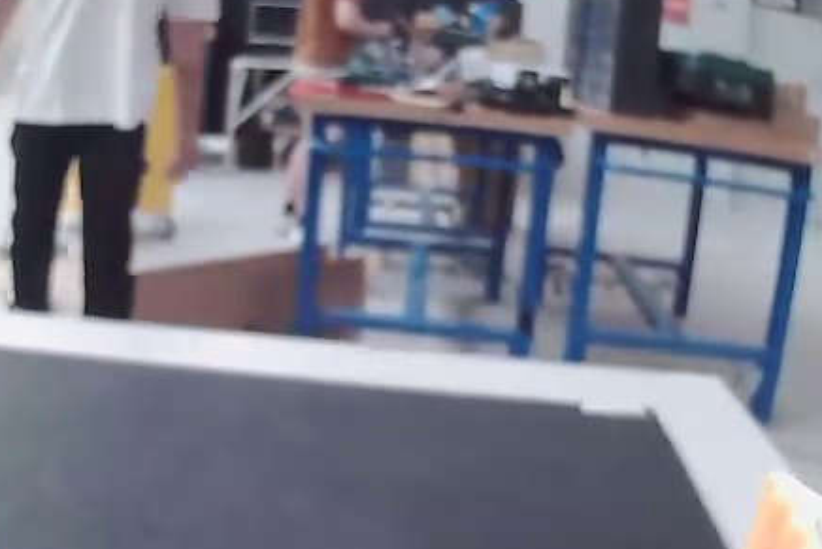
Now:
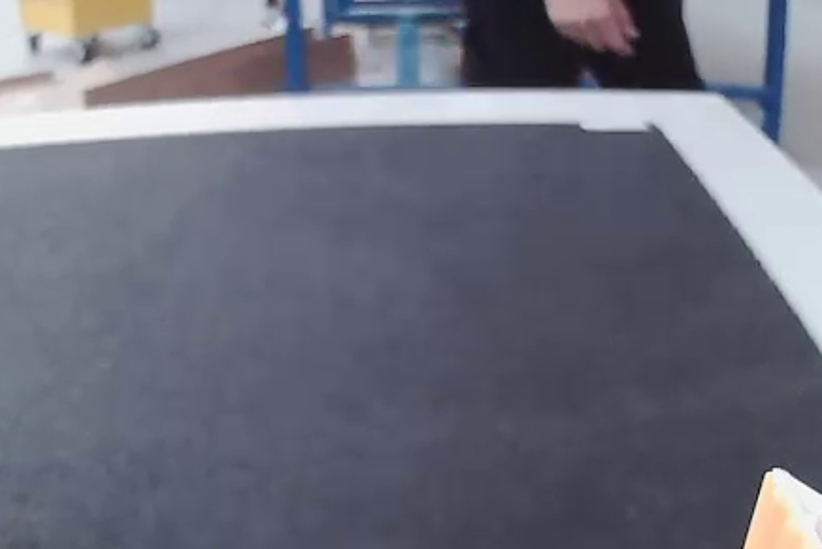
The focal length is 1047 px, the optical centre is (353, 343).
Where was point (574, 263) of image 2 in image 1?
out of view
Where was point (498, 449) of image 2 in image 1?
out of view
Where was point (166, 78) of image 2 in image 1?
[181, 280]
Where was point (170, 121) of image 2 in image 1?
[184, 351]
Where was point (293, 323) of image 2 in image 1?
out of view
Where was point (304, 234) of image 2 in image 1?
[304, 497]
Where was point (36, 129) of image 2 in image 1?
[53, 335]
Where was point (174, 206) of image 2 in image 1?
[182, 447]
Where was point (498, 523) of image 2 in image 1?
out of view
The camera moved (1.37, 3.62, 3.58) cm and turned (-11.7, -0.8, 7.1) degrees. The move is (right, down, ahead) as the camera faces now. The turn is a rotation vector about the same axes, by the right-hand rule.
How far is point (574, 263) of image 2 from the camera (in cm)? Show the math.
Same point in image 1: out of view, so can't triangulate
Depth by eye ≈ 66.7 cm
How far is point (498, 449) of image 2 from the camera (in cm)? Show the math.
Same point in image 1: out of view, so can't triangulate
Depth by eye ≈ 48.2 cm
